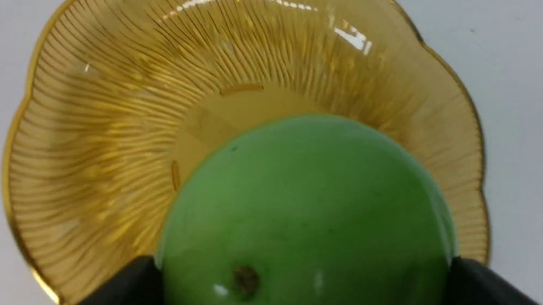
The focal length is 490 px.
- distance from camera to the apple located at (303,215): 9.7 centimetres
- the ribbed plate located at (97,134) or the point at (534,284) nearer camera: the ribbed plate located at (97,134)
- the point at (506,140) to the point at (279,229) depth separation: 24.6 centimetres
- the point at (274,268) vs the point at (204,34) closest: the point at (274,268)
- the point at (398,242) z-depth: 10.0 centimetres
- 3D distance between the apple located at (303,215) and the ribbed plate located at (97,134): 18.0 centimetres
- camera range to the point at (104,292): 9.7 centimetres
